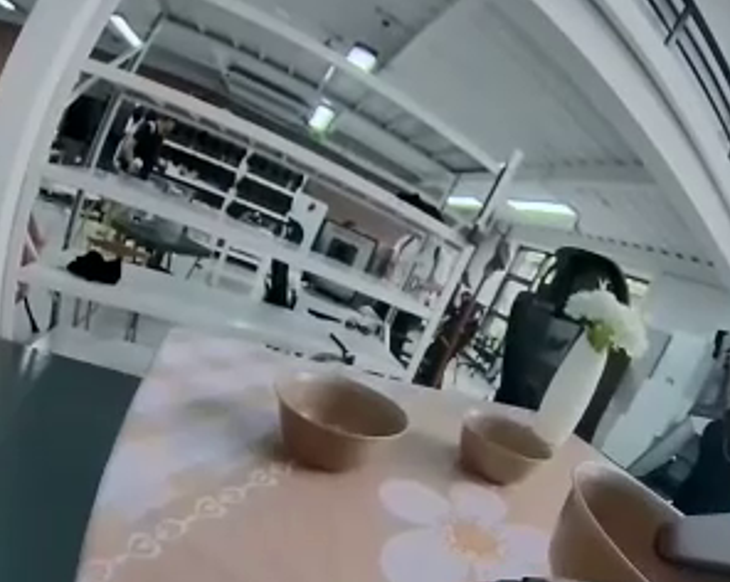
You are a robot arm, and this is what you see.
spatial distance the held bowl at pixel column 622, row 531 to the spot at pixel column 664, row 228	4.22 m
